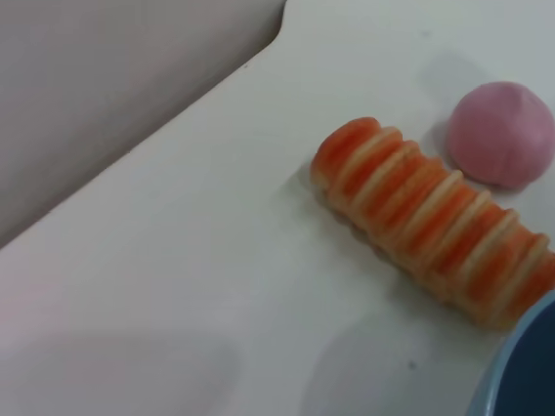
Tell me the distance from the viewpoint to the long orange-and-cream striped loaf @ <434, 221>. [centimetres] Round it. 30 cm
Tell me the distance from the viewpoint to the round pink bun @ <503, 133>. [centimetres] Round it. 34 cm
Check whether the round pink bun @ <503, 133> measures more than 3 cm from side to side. Yes
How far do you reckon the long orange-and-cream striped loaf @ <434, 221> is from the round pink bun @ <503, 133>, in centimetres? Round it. 8 cm
